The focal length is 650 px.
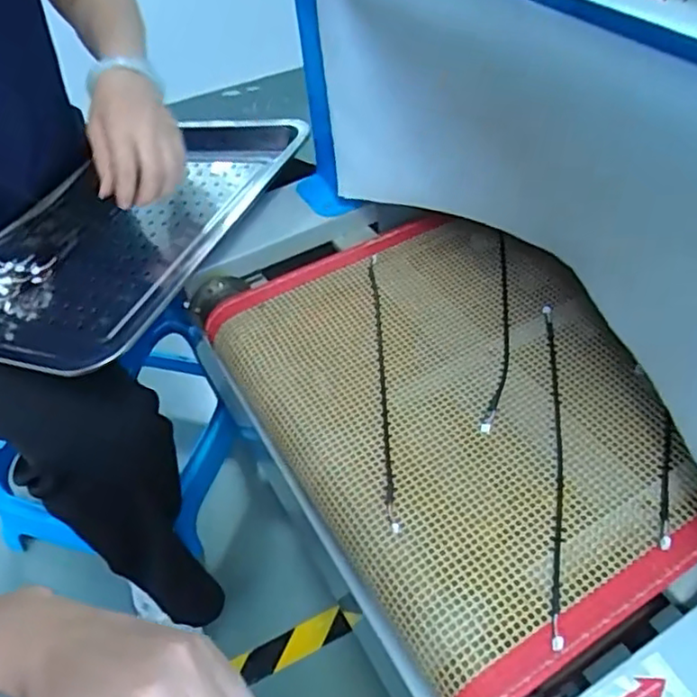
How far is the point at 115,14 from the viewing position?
31.10 inches

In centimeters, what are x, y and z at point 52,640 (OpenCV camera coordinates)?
(-12.2, 12.0, 27.0)

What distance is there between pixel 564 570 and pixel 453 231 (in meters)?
0.346

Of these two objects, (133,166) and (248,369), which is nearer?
(248,369)

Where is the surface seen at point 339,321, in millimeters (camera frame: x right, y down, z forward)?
(-8, -24, 568)

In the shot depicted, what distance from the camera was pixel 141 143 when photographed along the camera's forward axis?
0.607 metres

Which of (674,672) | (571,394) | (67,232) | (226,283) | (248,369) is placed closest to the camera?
(674,672)

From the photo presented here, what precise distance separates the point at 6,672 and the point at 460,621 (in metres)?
0.242

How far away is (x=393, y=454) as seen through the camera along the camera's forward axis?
471 millimetres

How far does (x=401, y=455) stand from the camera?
0.471 m

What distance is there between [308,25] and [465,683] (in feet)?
1.839

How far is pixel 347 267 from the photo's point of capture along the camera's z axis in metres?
0.610

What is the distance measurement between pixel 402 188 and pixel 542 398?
0.228m

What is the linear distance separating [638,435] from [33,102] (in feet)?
2.172

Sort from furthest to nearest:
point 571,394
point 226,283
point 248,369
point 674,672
point 226,283
point 248,369
point 571,394
point 674,672

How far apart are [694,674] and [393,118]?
44.2 centimetres

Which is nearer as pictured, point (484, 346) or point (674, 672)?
point (674, 672)

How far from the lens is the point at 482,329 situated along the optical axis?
1.798 ft

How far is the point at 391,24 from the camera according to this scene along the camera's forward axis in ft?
1.583

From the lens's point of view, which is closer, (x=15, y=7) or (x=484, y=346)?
(x=484, y=346)

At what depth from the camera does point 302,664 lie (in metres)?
0.958

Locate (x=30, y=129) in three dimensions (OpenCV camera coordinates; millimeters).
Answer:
(-340, -235, 688)

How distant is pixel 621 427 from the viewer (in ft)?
1.560
